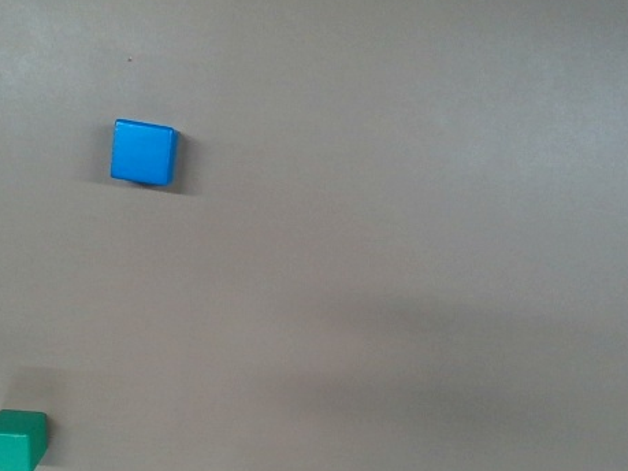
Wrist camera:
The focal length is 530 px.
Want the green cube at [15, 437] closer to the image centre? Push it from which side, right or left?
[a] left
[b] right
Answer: a
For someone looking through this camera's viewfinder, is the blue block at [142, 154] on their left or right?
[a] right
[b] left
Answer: b
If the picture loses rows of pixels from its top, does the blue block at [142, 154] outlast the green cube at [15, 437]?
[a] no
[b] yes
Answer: a
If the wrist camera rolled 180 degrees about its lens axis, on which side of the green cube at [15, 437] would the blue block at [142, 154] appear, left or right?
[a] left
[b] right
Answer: a
